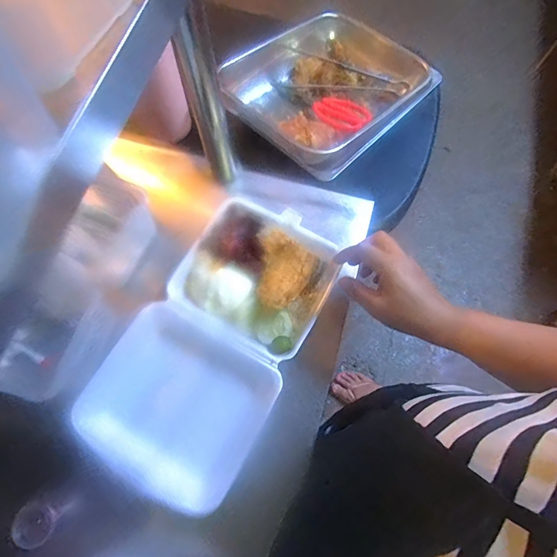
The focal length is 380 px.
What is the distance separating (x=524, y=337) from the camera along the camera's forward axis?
0.354 meters

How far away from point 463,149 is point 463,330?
4.522ft

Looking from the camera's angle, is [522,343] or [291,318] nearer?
[522,343]

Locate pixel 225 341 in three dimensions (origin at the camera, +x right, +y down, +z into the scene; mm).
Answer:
(-63, 76, 458)

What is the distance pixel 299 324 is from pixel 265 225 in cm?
13.7

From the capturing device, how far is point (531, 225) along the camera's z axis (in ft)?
4.709

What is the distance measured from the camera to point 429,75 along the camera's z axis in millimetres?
674

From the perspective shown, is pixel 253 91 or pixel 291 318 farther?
pixel 253 91

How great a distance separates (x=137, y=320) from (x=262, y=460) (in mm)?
263

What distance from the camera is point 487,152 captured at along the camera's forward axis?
4.906ft

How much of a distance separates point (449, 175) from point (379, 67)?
893 mm

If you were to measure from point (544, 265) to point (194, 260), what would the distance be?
1425 millimetres

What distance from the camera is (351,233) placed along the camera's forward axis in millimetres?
539

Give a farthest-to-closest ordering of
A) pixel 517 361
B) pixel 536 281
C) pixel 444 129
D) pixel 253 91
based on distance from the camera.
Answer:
pixel 444 129 → pixel 536 281 → pixel 253 91 → pixel 517 361

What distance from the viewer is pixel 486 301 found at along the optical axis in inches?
50.98

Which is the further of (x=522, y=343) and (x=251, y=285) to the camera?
(x=251, y=285)

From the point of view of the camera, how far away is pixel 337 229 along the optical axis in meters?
0.535

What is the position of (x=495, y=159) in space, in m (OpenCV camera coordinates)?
(0.839, -0.460, 1.480)

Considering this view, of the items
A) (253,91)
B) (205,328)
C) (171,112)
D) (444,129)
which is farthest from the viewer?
(444,129)

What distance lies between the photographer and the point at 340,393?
115.3 centimetres

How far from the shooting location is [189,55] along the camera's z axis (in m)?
0.377

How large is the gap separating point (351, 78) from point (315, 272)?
17.15 inches

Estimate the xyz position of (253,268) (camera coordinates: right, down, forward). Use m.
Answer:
(-0.031, -0.013, 0.479)
